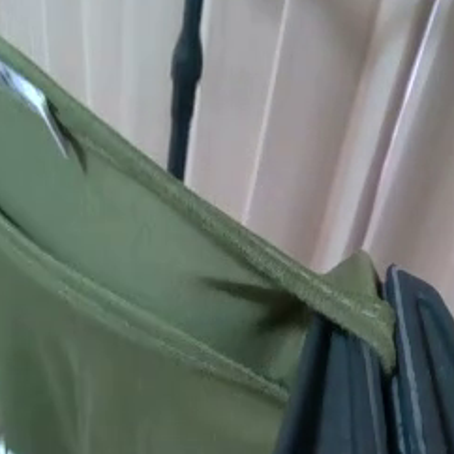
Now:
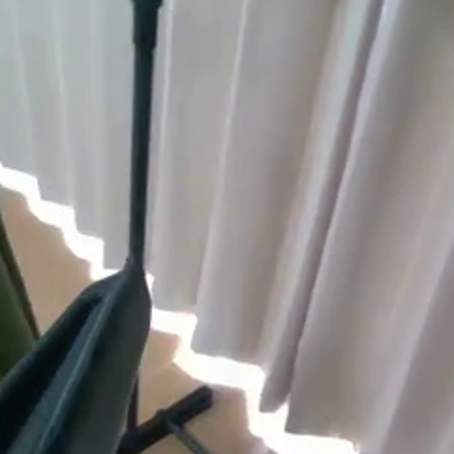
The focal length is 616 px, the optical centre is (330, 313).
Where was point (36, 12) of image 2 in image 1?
[73, 71]
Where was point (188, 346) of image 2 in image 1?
hidden
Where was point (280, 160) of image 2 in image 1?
[303, 220]
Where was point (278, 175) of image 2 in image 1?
[301, 234]
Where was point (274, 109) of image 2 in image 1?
[300, 172]
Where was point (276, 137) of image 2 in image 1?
[300, 199]
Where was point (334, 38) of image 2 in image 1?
[360, 110]
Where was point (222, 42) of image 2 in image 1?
[251, 108]
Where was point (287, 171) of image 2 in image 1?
[310, 231]
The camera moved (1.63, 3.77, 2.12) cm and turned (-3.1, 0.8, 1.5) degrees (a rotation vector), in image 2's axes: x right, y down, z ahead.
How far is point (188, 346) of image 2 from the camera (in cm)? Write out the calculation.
Same point in image 1: hidden, so can't triangulate
Estimated depth ~ 129.9 cm
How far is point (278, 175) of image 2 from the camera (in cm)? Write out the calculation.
Same point in image 1: (301, 234)
Lens distortion: small
Corrected for the turn = (301, 234) rotated by (3.1, -0.8, -1.5) degrees = (290, 201)
Shift in y = 201 - 175 = 26 px
Pixels from centre = 201 - 313 = -112 px
Depth = (focal length * move down - pixels from centre * move ahead) / shift = (616 * 3.77 - (-112) * 2.12) / 26 = (2322.32 - (-237.44)) / 26 = 2559.76 / 26 = 98.5 cm
